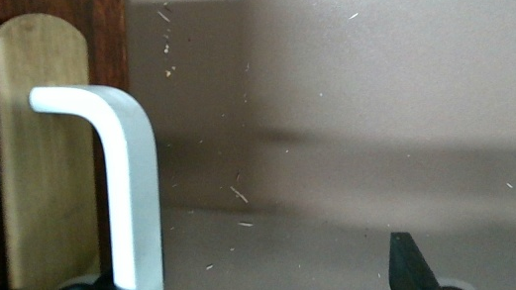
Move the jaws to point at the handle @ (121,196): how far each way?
Left 4.0cm, then up 4.1cm.
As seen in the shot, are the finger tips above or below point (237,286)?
Above.
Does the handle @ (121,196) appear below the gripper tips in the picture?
No.
